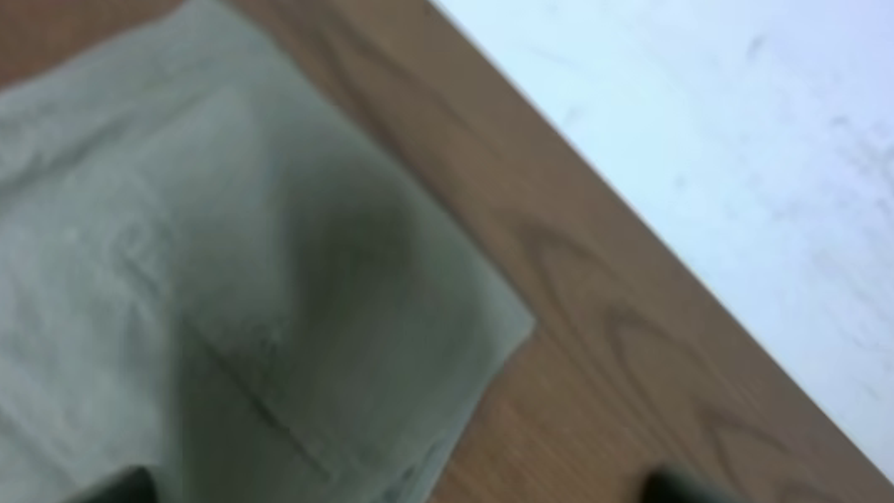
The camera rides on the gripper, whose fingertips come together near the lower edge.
- which way to nudge the arm for the grey garment at pixel column 179, row 292, left or right
= left
- By how much should the gripper move forward to bring its tips level with the grey garment at pixel column 179, row 292 (cm)? A rough figure will do.
= 14
